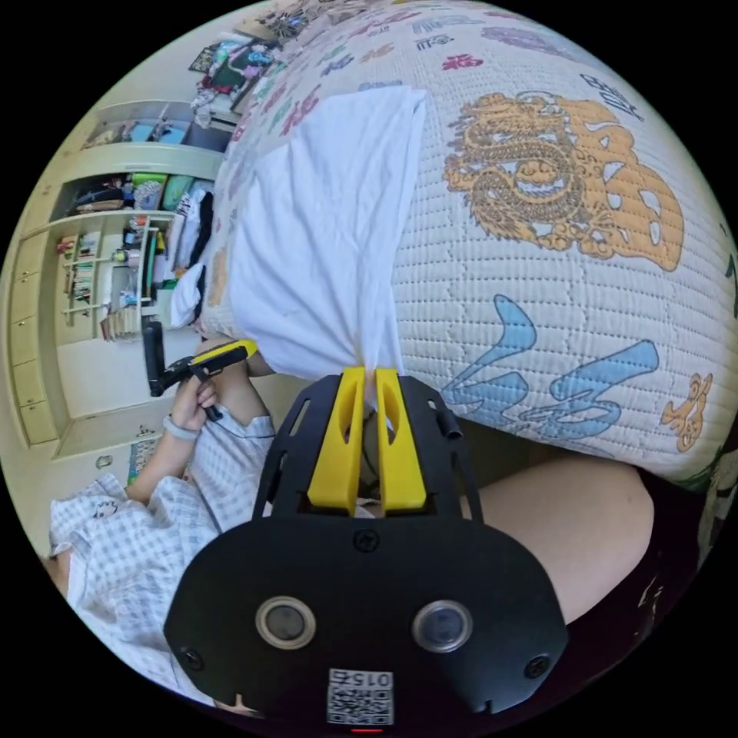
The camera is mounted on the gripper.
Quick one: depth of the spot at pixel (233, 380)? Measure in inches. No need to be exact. 16 in
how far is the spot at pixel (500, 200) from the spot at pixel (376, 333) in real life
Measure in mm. 122 mm
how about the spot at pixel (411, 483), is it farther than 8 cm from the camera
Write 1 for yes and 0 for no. 0
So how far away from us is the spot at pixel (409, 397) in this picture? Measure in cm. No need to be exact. 10 cm
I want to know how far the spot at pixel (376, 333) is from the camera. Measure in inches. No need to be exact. 6 in
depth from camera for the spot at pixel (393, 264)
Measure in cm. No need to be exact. 14 cm
